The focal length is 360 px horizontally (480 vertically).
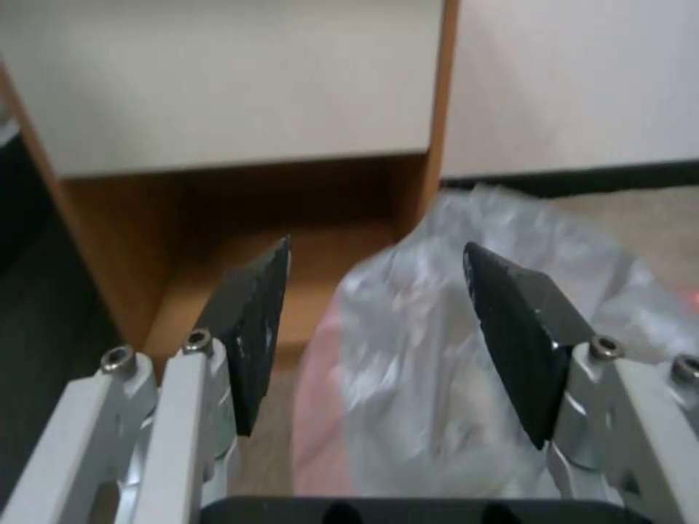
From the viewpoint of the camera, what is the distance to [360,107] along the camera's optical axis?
1.055ft

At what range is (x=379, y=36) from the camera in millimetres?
291

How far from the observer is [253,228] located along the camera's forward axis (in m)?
0.626

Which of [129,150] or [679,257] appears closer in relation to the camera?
[129,150]

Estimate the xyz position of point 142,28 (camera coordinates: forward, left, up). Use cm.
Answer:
(27.6, 16.4, 13.9)

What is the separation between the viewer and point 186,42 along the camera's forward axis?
0.931ft

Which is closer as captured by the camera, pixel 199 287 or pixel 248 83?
pixel 248 83

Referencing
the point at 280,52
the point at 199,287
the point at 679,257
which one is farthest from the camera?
the point at 679,257

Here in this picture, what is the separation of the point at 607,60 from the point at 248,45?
65.1 centimetres

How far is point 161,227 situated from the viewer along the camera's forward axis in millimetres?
538

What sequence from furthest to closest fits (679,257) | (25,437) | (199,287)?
1. (679,257)
2. (199,287)
3. (25,437)

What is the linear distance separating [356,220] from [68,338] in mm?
436

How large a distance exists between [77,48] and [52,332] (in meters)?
0.288

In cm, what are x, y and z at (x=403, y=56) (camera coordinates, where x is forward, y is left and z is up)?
(30.1, -4.4, 13.1)

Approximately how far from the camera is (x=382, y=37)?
0.959 feet

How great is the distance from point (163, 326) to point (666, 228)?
2.994 ft

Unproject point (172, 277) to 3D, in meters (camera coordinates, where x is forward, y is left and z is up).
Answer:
(0.559, 0.282, -0.017)

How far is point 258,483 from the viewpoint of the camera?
1.450 ft

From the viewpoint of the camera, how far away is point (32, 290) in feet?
1.312

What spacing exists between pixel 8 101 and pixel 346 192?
18.78 inches

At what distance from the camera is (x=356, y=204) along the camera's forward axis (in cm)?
66.0

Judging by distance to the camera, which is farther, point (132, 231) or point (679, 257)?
point (679, 257)

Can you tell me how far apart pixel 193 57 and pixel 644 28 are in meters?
0.725
